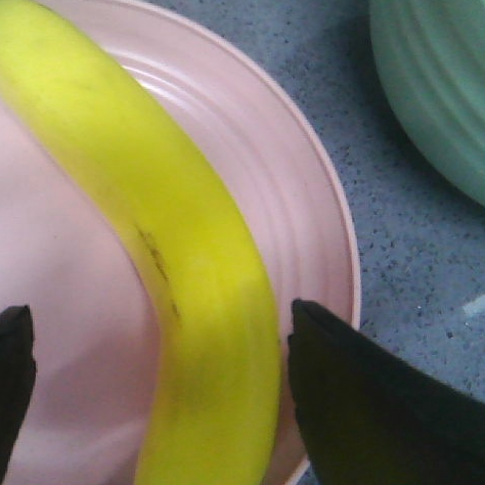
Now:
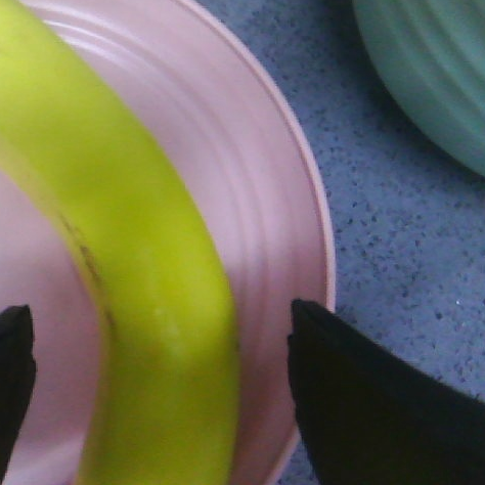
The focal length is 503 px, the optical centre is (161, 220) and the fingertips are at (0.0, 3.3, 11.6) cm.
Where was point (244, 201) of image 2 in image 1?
[280, 223]
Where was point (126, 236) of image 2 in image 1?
[191, 241]
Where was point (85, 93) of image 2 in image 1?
[156, 125]
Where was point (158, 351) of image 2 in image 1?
[215, 342]
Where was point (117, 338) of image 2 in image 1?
[182, 328]
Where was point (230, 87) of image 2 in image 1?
[269, 123]
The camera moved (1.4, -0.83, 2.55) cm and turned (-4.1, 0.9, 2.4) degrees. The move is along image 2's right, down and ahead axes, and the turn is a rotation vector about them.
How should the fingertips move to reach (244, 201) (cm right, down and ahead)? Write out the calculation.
Same point in image 1: (280, 223)
Lens distortion: small
With the camera's turn undone = (280, 223) rotated by (4.1, -0.9, -2.4) degrees = (271, 182)
Disparity in x = 271 − 244 = 27 px
Pixels from centre = 271 − 161 = 110 px
Depth = (focal length × move right − pixels from centre × move ahead) ÷ disparity = (503 × 1.4 − 110 × 2.55) ÷ 27 = (704.2 − 280.5) ÷ 27 = 423.7 ÷ 27 = 15.7 cm
Right of the camera = (x − centre x) × depth ÷ focal length = (244 − 161) × 15.7 ÷ 503 = 2.6 cm
Down from the camera = (y − centre y) × depth ÷ focal length = (201 − 220) × 15.7 ÷ 503 = -0.6 cm
From the fingertips = (right, down, depth) − fingertips = (2.6, -0.6, 15.7) − (0.0, 3.3, 11.6) = (2.6, -3.9, 4.1) cm
Would closing now pinch that exact spot? no
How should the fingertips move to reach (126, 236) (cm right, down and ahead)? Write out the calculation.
Same point in image 1: (191, 241)
Lens distortion: small
With the camera's turn undone = (191, 241) rotated by (4.1, -0.9, -2.4) degrees = (183, 204)
Disparity in x = 183 − 126 = 57 px
Pixels from centre = 183 − 161 = 22 px
Depth = (focal length × move right − pixels from centre × move ahead) ÷ disparity = (503 × 1.4 − 22 × 2.55) ÷ 57 = (704.2 − 56.1) ÷ 57 = 648.1 ÷ 57 = 11.4 cm
Right of the camera = (x − centre x) × depth ÷ focal length = (126 − 161) × 11.4 ÷ 503 = -0.8 cm
Down from the camera = (y − centre y) × depth ÷ focal length = (236 − 220) × 11.4 ÷ 503 = 0.4 cm
From the fingertips = (right, down, depth) − fingertips = (-0.8, 0.4, 11.4) − (0.0, 3.3, 11.6) = (-0.8, -2.9, -0.2) cm
Would closing now pinch that exact spot? no
